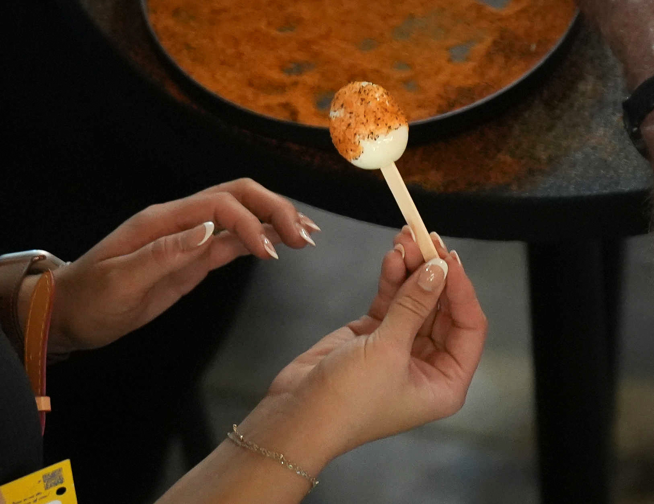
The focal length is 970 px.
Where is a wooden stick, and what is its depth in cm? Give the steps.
Location: (410, 211)
Edges: (388, 165), (432, 258)
Apparent size = sqrt((432 - 388)^2 + (258 - 165)^2) = 103 px
Physical size: about 5.7 cm
Distance from the camera = focal length * physical size / apparent size = 970 * 5.7 / 103 = 53.7 cm
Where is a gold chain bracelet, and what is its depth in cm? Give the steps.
Location: (269, 455)
Edges: (228, 432), (318, 482)
Apparent size = sqrt((318 - 228)^2 + (482 - 432)^2) = 103 px
Physical size: about 5.9 cm
Distance from the camera = focal length * physical size / apparent size = 970 * 5.9 / 103 = 55.6 cm
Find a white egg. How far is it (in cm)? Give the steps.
Location: (383, 149)
Edges: (354, 165), (408, 134)
Apparent size = sqrt((408 - 354)^2 + (165 - 134)^2) = 62 px
Physical size: about 3.4 cm
Distance from the camera = focal length * physical size / apparent size = 970 * 3.4 / 62 = 53.2 cm
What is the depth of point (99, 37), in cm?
67.3
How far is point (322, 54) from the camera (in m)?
0.634
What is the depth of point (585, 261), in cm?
69.8
